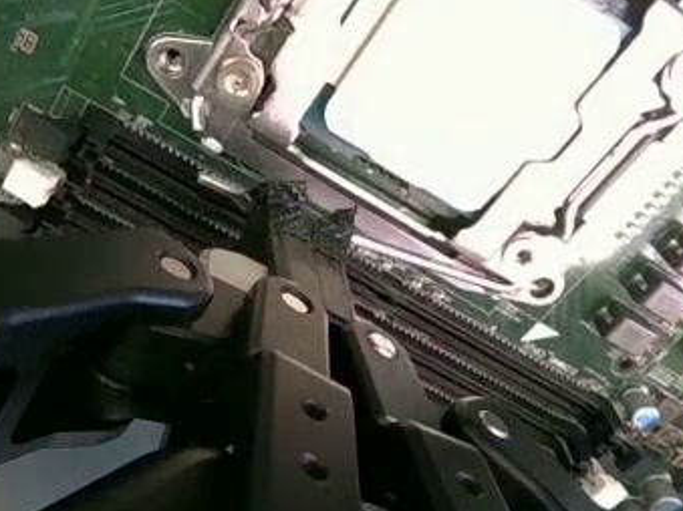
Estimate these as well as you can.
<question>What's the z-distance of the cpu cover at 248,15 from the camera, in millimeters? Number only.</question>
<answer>145</answer>
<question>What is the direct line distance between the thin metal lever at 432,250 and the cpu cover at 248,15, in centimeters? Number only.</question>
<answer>6.3</answer>
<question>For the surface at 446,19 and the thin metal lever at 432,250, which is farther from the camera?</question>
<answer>thin metal lever at 432,250</answer>
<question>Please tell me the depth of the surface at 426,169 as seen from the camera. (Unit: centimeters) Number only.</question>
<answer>15.9</answer>
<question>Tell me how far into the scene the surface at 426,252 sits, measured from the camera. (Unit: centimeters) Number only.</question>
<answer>17.5</answer>
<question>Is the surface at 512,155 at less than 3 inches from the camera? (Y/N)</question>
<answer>N</answer>
